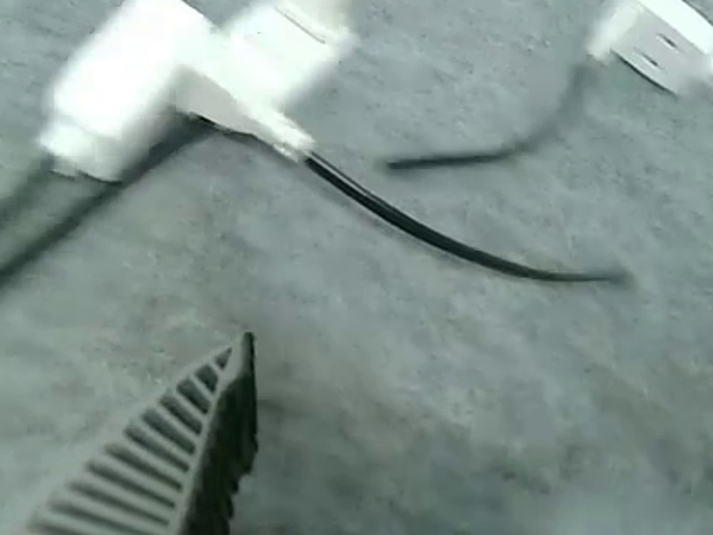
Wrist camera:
Operator: Where along the depth axis is pixel (31,161), counting from the camera? Answer in centimetres.
Robot: Approximately 20.4 centimeters.
Operator: Pixel (187,466) nearer to the lens than pixel (295,369)?
Robot: Yep.
Operator: What's the depth of pixel (266,87) in this frame? Answer in centimetres.
Robot: Approximately 22.4 centimeters.
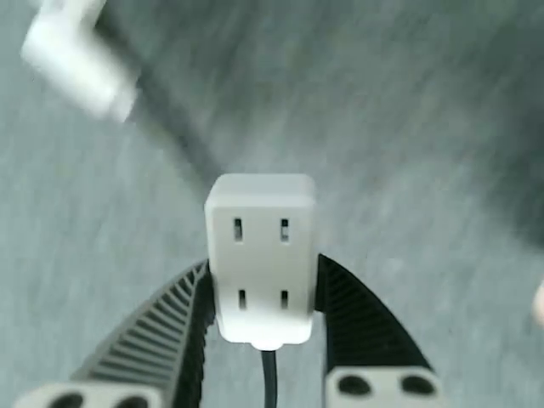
Operator: Where along the depth axis is pixel (372,129), counting from the camera? Answer in centimetres.
Robot: Approximately 20.6 centimeters.
Operator: Pixel (443,359) nearer to the lens than pixel (206,299)?
Robot: Nope.
Operator: What's the depth of pixel (426,149) in this frame? Answer in centimetres.
Robot: Approximately 20.5 centimeters.
